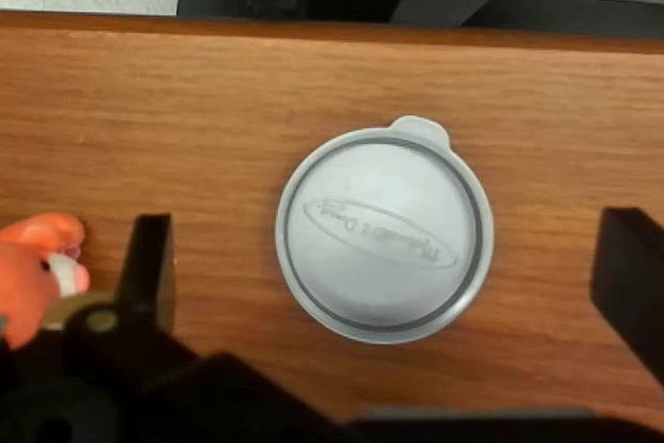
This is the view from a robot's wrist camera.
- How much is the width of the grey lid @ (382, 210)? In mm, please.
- 68 millimeters.
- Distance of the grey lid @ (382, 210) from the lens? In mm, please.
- 251 millimeters.
